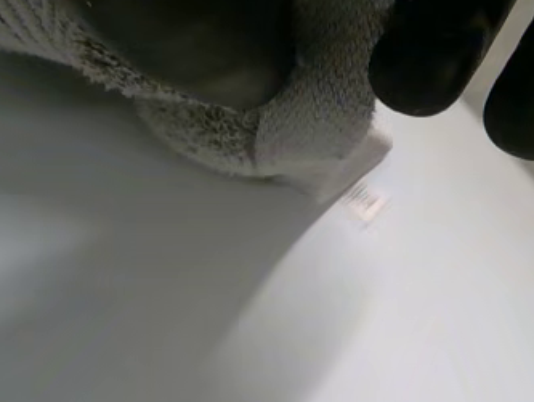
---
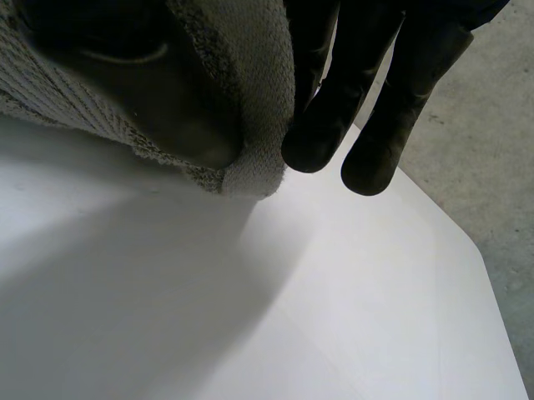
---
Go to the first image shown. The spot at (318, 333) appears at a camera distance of 266 millimeters.
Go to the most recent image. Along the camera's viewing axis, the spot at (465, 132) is 589 millimeters out.
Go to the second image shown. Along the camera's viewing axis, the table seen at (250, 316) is 166 millimeters out.
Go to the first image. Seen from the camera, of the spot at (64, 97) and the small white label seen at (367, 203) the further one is the small white label seen at (367, 203).
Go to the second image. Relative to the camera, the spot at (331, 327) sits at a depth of 198 millimeters.
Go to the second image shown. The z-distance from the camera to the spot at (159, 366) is 123 millimeters.
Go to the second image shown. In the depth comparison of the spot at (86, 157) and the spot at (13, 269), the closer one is the spot at (13, 269).
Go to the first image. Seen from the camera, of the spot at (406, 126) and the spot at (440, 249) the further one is the spot at (406, 126).
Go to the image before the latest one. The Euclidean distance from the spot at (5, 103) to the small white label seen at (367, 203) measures 203 millimeters.
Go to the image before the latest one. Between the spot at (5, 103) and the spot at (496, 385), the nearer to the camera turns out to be the spot at (5, 103).
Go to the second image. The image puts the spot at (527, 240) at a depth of 599 millimeters.
